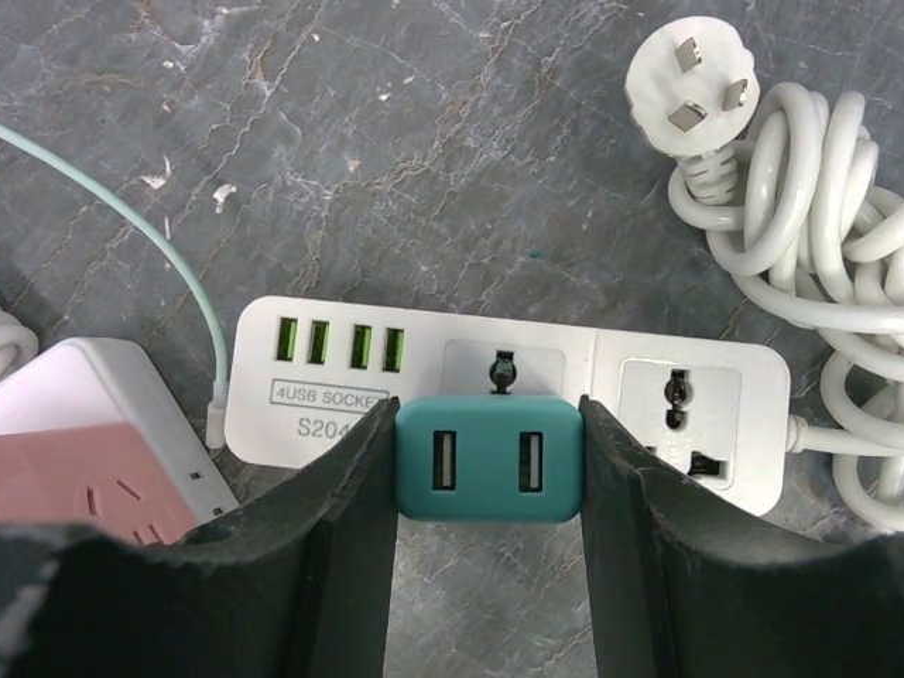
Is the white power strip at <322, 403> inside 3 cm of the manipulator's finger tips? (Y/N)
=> N
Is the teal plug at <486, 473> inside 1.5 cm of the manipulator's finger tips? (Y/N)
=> N
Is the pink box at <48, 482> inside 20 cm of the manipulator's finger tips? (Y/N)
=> Y
